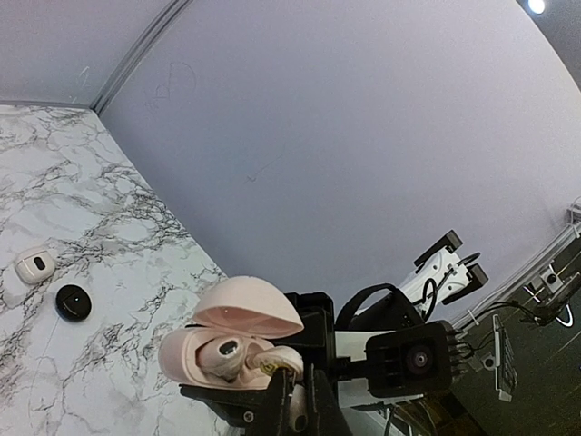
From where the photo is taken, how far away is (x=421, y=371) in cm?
12.9

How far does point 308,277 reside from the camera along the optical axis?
684 millimetres

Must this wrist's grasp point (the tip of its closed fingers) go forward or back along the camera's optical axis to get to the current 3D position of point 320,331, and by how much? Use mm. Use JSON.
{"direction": "forward", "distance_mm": 74}

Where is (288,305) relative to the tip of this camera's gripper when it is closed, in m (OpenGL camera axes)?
(-0.004, 0.023, -0.019)

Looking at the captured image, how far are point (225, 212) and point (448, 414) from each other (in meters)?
3.309

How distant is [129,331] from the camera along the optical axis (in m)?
0.368

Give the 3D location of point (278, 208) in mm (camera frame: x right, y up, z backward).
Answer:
(-39, 34, -662)

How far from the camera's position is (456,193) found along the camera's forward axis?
1.932 feet

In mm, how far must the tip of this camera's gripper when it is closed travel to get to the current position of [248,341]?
25

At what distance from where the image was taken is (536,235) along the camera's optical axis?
0.570 m

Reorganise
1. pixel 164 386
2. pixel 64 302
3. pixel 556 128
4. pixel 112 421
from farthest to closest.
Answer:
pixel 556 128 > pixel 164 386 > pixel 64 302 > pixel 112 421

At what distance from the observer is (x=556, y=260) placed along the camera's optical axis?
21.52 inches

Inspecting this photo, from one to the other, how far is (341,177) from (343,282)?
0.756 feet

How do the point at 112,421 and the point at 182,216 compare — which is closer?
the point at 112,421

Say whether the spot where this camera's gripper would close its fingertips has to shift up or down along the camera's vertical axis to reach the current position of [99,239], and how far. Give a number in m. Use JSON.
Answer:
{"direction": "up", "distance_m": 0.029}

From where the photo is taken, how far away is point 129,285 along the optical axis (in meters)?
0.422

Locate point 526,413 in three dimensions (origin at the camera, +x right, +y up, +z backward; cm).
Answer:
(269.7, -221.9, -241.4)

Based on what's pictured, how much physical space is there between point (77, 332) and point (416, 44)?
768mm

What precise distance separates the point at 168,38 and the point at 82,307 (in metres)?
0.638

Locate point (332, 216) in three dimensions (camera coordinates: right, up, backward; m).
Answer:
(0.077, 0.016, -0.646)

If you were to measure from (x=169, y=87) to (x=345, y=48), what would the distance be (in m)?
0.416

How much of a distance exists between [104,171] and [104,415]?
46.7cm

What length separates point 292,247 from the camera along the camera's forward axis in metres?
0.675

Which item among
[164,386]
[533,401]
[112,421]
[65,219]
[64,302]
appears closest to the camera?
[112,421]

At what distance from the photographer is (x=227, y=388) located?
3.65 inches

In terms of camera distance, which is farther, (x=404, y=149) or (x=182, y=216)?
(x=182, y=216)

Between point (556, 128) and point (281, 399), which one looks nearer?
point (281, 399)
